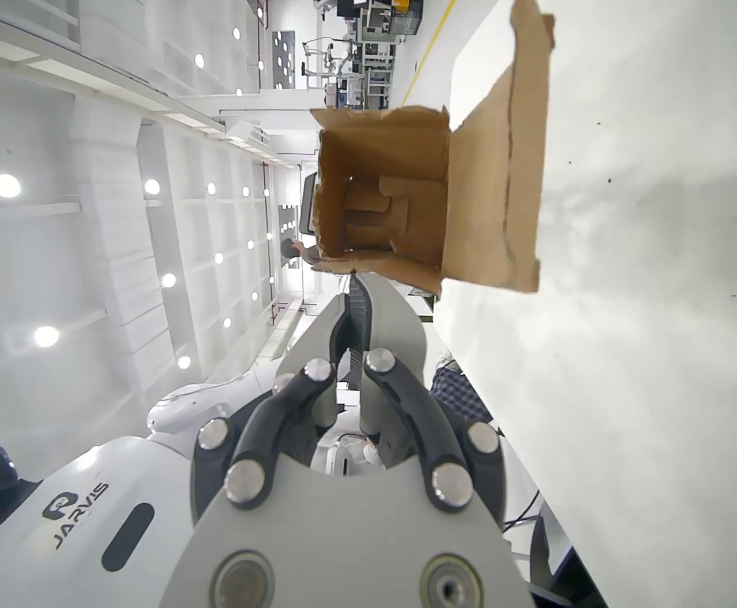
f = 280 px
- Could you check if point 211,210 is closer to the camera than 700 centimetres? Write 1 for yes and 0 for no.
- 1
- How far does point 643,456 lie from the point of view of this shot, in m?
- Depth: 0.175 metres.
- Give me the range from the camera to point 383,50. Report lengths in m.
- The camera is 3.680 metres from point 383,50.
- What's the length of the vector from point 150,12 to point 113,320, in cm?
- Roughly 447.5 centimetres.
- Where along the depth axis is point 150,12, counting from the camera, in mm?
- Estimated at 3476 millimetres.
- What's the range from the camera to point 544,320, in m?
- I'd estimate 0.293 metres.
